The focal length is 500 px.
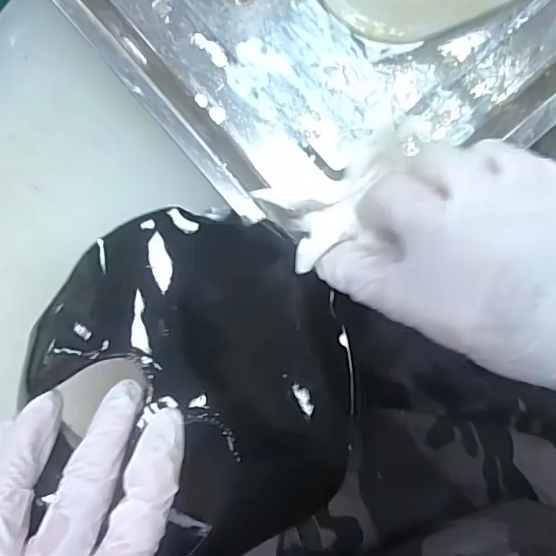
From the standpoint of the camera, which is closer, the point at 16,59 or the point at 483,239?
the point at 483,239

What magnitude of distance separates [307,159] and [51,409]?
7.07 inches

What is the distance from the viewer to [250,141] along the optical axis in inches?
11.26

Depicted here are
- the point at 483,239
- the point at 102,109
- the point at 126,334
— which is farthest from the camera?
the point at 102,109

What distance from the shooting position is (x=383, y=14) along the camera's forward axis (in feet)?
0.812

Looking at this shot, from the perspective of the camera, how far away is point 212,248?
0.938ft

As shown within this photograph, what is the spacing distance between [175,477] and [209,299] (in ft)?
0.357

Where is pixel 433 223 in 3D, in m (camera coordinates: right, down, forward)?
(0.056, -0.020, 0.177)

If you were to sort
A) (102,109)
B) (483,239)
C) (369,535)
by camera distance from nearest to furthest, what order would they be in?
(483,239)
(102,109)
(369,535)

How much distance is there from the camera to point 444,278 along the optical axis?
0.177m

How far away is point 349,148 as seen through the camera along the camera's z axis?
0.902 feet

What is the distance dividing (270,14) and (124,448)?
0.236 metres

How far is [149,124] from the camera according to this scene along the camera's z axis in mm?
274

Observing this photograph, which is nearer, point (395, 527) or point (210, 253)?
point (210, 253)

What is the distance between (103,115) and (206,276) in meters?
0.109

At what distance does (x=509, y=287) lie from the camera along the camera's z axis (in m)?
0.172

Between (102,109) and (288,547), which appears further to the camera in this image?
(288,547)

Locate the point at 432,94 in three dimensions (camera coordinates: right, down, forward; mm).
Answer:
(85, -102, 270)

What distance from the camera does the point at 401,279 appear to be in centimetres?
18.9

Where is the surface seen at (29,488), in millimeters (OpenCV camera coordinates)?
(-99, 84, 204)

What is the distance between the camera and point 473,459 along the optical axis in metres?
0.329

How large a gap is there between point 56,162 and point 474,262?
248 mm
